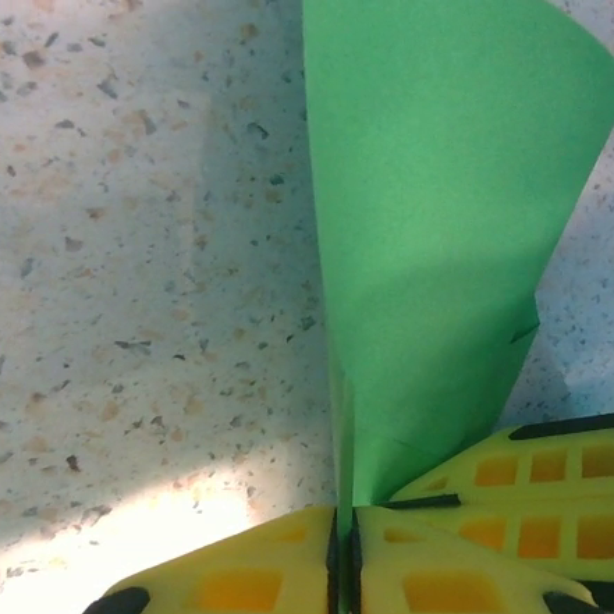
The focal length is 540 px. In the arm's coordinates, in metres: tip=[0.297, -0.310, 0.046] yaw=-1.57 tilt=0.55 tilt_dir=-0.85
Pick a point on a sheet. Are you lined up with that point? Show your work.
Sheet: at (436, 237)
Spot straight below the gripper: (282, 465)
Error right in the picture ≈ 0.034 m
Error up in the picture ≈ 0.052 m
Picture right, in the arm's axes = (cos(yaw), sin(yaw)) = (cos(-1.57), sin(-1.57)) = (0.001, -1.000)
Picture up, in the arm's axes = (-sin(yaw), cos(yaw)) = (1.000, 0.001)
Move = error right × picture right + error up × picture up = 0.034 × (0.001, -1.000) + 0.052 × (1.000, 0.001) = (0.052, -0.034) m
Target = tip + move = (0.297, -0.310) + (0.052, -0.034) = (0.349, -0.344) m
Length of the move = √(0.052² + (-0.034)²) = 0.062 m
Lined up (within 0.02 m)? 0.062 ≥ 0.02, so no
